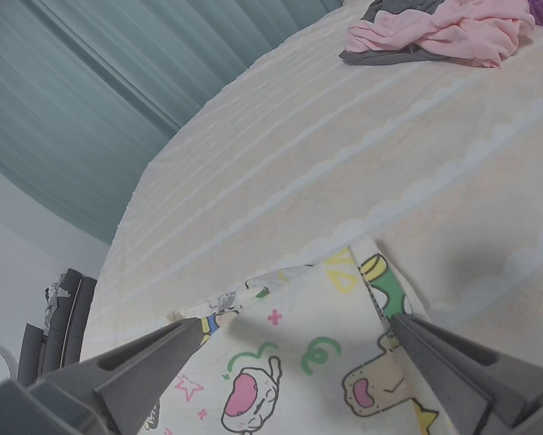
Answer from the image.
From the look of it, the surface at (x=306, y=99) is 0.301m from the camera.
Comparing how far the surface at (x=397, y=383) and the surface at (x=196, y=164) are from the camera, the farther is the surface at (x=196, y=164).
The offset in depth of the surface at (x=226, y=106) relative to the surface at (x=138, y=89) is -0.435m.
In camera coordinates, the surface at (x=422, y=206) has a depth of 0.117m.
